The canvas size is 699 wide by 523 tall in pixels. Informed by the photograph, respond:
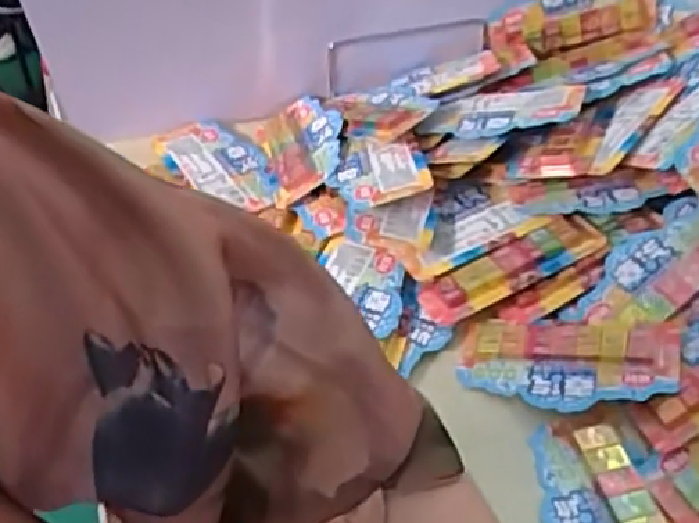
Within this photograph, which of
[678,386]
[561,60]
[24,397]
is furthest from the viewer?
[561,60]

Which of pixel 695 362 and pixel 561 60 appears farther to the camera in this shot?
pixel 561 60

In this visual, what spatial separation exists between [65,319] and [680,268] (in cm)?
47.8

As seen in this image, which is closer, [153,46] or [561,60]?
[561,60]

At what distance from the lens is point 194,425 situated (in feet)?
0.738

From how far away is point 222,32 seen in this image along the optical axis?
79.5 centimetres

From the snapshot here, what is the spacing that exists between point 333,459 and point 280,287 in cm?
5.7

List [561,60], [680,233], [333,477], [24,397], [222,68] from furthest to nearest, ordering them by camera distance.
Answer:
[222,68], [561,60], [680,233], [333,477], [24,397]

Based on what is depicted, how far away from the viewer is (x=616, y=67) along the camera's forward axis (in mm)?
696

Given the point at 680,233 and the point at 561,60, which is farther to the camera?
the point at 561,60

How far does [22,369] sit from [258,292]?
0.258 feet

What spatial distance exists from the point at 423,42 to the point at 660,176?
26.2 centimetres

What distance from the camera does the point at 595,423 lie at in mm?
528

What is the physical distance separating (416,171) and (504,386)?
17.5 centimetres

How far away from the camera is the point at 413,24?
723 millimetres

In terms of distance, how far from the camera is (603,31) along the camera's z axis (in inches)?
29.25

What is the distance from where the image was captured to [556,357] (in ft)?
1.827

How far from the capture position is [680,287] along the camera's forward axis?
567mm

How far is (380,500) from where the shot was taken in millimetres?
253

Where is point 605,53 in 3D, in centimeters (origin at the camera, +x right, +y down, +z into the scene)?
(22.0, -17.8, 71.6)

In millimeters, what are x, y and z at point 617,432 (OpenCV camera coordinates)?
(175, 111, 530)

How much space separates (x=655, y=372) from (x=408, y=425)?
32.9 centimetres

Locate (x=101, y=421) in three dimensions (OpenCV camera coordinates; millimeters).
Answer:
(-64, 41, 212)
